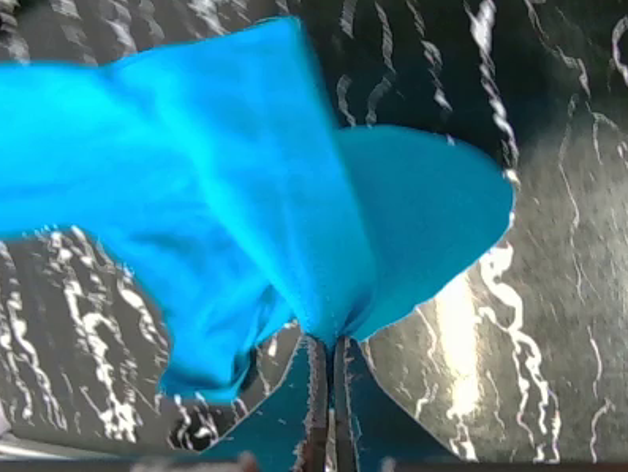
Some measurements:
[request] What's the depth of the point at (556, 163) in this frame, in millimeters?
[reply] ~404 millimeters
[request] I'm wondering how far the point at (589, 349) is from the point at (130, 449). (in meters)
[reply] ~0.537 meters
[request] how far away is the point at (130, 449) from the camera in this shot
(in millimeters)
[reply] ~724 millimeters
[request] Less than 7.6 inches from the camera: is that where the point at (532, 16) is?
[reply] no
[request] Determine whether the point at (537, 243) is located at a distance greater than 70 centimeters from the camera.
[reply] no
